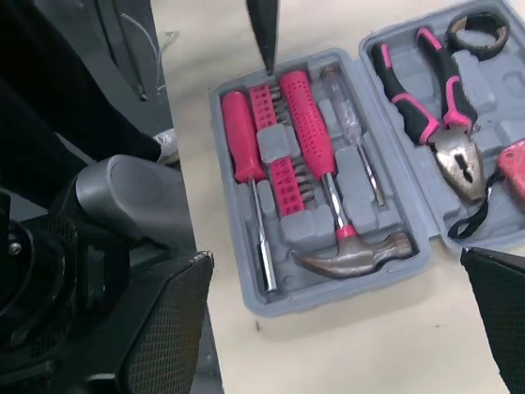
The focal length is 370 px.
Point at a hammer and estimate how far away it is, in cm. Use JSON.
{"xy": [358, 258], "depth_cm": 22.9}
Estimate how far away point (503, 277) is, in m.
0.081
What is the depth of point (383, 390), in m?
0.208
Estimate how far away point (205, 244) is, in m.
0.271
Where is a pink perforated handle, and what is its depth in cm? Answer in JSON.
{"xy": [314, 138], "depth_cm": 27.0}
